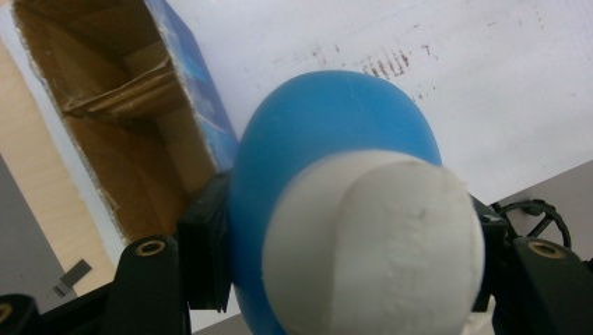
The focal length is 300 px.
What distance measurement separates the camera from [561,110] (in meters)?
0.431

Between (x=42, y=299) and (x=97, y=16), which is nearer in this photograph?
(x=97, y=16)

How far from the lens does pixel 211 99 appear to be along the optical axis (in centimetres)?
34.5

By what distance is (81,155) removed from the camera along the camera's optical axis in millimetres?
249

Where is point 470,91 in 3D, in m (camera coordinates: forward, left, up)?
(0.423, -0.244, 0.107)

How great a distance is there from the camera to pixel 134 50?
0.395 meters

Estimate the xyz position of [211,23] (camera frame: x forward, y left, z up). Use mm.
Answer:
(402, 113, 193)

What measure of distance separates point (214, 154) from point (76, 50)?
0.190 meters

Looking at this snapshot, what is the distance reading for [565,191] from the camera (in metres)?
1.140

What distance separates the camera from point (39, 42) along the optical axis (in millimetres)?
255

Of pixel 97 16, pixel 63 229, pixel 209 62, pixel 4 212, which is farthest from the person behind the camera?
pixel 4 212

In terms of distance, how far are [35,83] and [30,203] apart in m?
0.170

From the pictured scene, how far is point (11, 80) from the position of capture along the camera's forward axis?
1.347 feet

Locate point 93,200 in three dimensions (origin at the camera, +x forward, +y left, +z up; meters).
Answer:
(0.421, 0.285, -0.045)

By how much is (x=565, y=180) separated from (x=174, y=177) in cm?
138.9

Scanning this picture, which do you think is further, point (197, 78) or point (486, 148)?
point (486, 148)

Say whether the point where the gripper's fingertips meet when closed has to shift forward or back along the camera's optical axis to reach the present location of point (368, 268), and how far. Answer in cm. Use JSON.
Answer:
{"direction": "back", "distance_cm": 6.0}

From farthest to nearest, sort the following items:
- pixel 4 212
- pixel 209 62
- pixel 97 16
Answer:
pixel 4 212 → pixel 209 62 → pixel 97 16

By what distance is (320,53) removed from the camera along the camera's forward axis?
0.411 m

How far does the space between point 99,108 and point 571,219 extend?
60.07 inches

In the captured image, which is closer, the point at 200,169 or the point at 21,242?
the point at 200,169

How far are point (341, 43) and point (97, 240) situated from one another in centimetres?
44.7

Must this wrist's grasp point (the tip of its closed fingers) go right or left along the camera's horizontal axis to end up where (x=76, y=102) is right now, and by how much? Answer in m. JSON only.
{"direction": "left", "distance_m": 0.198}

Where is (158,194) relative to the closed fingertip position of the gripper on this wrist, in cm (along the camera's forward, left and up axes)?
(22.3, 16.3, -2.2)

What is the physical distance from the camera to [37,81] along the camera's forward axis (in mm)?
406

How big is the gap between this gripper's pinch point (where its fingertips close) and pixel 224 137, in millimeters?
233

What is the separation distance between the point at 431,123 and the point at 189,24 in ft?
1.169
